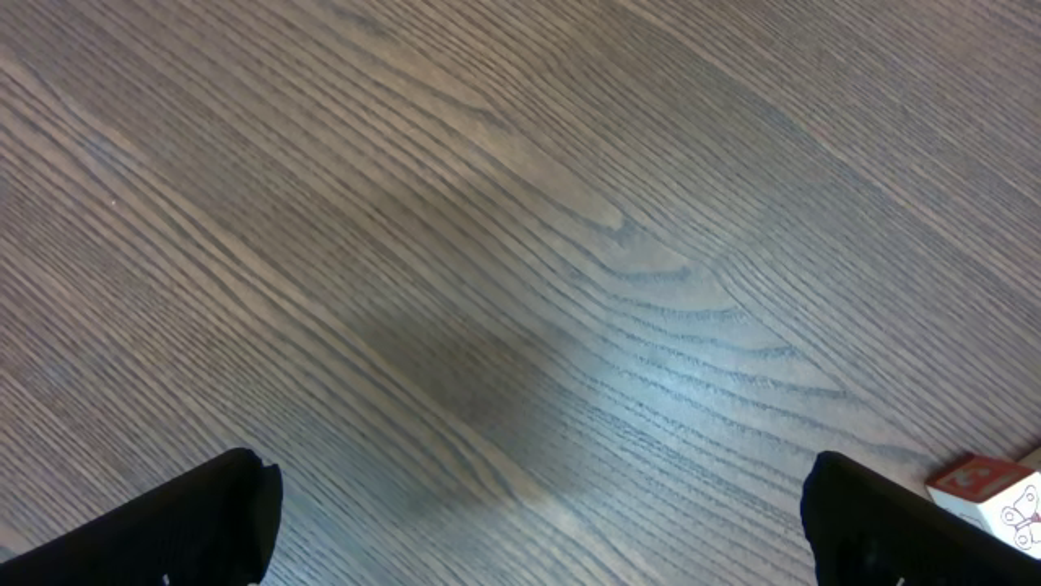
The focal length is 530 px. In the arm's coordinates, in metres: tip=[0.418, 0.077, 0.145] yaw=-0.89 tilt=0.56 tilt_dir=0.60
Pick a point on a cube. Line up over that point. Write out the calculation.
Cube: pixel (984, 489)
Where the gripper would land: (505, 398)
Error right in the picture ≈ 0.206 m
Error up in the picture ≈ -0.035 m
Picture right, in the arm's axes = (cos(yaw), sin(yaw)) = (cos(-0.89), sin(-0.89)) = (0.629, -0.777)
Picture up, in the arm's axes = (-sin(yaw), cos(yaw)) = (0.777, 0.629)
Move = error right × picture right + error up × picture up = 0.206 × (0.629, -0.777) + (-0.035) × (0.777, 0.629) = (0.102, -0.182) m
Goal = tip + move = (0.418, 0.077) + (0.102, -0.182) = (0.520, -0.105) m
Length of the move = √(0.102² + (-0.182)²) = 0.209 m
Lined up before moving (within 0.02 m)? 0.209 ≥ 0.02, so no
